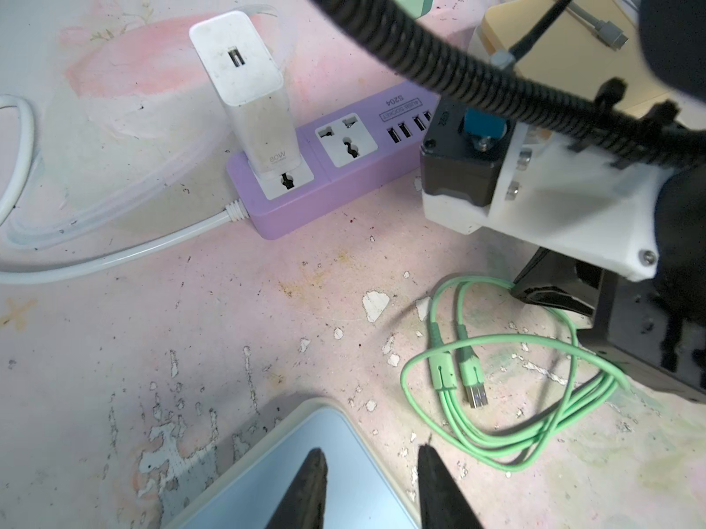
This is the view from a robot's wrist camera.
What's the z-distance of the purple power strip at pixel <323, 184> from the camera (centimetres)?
19.9

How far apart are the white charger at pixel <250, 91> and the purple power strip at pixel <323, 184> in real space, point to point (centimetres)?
6.2

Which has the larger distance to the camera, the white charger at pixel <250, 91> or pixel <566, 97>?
white charger at pixel <250, 91>

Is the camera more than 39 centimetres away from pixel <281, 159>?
No

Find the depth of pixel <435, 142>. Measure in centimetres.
11.7

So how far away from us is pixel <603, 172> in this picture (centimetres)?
9.5

